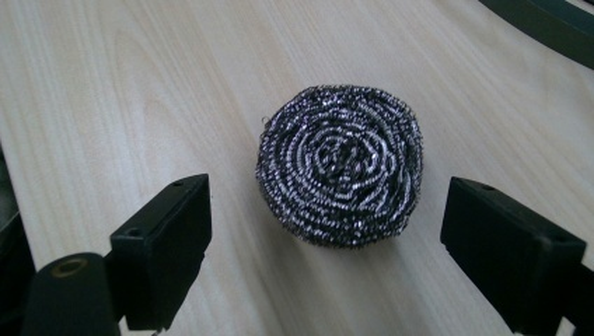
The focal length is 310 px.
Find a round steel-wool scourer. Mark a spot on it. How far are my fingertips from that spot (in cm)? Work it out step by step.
Where the fingertips would meet: at (320, 185), depth ≈ 11.2 cm
Round steel-wool scourer: at (339, 174), depth ≈ 9.7 cm
Forward = object depth - fingertip depth = 9.7 - 11.2 = -1.5 cm
Right of the fingertips ≈ 0.5 cm
Down from the fingertips ≈ -0.4 cm
Total distance = sqrt(forward^2 + right^2 + down^2) = sqrt((-1.5)^2 + 0.5^2 + (-0.4)^2) = 1.6 cm
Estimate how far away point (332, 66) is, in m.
0.148
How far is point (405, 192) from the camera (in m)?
0.096
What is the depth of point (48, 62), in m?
0.151
